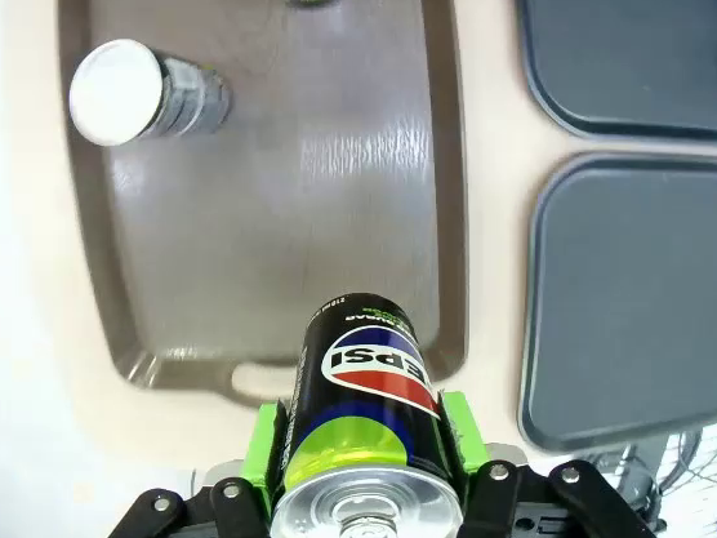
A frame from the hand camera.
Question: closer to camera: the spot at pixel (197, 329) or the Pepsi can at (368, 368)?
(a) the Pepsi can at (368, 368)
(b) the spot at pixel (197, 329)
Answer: (a) the Pepsi can at (368, 368)

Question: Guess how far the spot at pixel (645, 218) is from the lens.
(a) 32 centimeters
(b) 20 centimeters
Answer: (a) 32 centimeters

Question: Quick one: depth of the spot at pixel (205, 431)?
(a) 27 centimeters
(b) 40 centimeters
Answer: (b) 40 centimeters

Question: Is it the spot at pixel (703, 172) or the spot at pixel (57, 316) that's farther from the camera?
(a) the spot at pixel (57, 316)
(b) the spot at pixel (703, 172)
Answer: (a) the spot at pixel (57, 316)

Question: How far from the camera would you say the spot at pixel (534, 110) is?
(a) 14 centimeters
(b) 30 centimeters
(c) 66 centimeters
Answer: (b) 30 centimeters

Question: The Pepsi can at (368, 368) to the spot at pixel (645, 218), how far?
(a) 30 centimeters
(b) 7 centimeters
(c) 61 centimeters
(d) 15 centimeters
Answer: (a) 30 centimeters

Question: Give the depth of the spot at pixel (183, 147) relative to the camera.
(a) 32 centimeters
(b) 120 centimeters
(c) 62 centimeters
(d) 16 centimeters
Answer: (a) 32 centimeters

